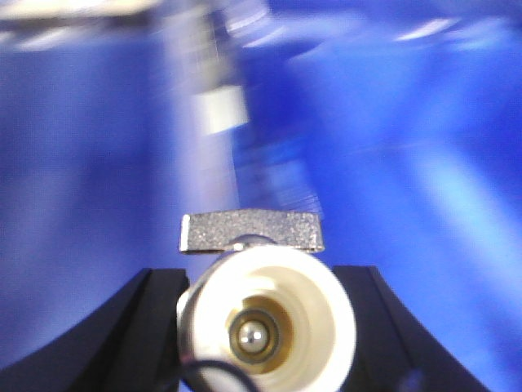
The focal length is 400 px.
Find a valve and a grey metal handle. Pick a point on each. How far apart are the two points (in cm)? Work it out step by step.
Valve: at (265, 327), depth ≈ 9.5 cm
Grey metal handle: at (251, 231), depth ≈ 11.4 cm
Gap in the image plane ≈ 2.0 cm
Depth gap = 11.4 - 9.5 = 1.9 cm
Straight-line distance = √(gap in the image plane² + depth gap²) = √(2.0² + 1.9²) = 2.8 cm
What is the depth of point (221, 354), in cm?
8.8
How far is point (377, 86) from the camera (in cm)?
49.5
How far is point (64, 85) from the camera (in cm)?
42.2
